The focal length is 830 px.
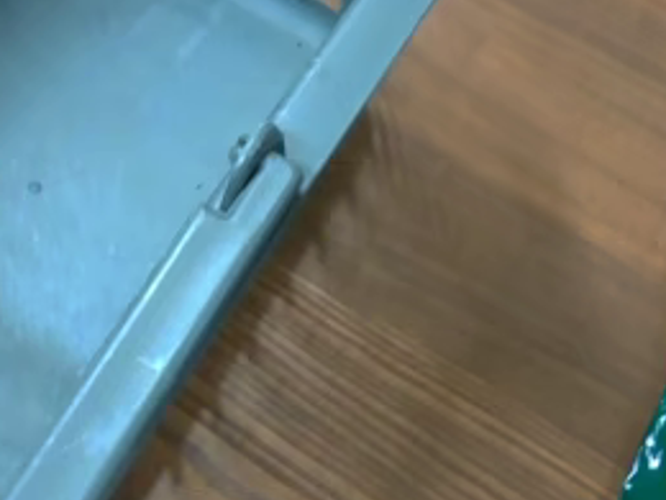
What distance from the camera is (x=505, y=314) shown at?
484mm

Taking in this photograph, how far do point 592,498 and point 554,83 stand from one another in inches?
10.82

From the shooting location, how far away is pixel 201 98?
1.558ft

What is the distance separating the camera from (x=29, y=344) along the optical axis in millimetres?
411

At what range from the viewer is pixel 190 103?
1.553 feet

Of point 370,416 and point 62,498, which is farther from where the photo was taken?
point 370,416

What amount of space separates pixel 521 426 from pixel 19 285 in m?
0.274

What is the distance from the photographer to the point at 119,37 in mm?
482

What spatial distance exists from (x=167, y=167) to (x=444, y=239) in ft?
0.538

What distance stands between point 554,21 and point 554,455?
303 millimetres

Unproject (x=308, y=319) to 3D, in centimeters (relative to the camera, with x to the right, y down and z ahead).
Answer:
(-1.3, 3.9, 46.6)

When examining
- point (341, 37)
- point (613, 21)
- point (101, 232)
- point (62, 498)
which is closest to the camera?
point (62, 498)

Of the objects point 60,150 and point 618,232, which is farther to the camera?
point 618,232

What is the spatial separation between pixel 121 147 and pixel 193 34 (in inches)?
3.25

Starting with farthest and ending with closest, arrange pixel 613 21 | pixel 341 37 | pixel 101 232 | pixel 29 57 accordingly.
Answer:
pixel 613 21 > pixel 29 57 > pixel 101 232 > pixel 341 37

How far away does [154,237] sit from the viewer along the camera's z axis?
17.34 inches

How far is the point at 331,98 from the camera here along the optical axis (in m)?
0.197

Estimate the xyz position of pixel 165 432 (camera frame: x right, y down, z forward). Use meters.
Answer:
(-0.085, 0.093, 0.431)

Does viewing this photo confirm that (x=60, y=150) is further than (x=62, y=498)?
Yes

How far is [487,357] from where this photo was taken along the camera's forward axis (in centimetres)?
47.2

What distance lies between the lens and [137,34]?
48.5cm

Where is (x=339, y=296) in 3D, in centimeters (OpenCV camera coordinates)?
(0.5, 2.6, 47.4)
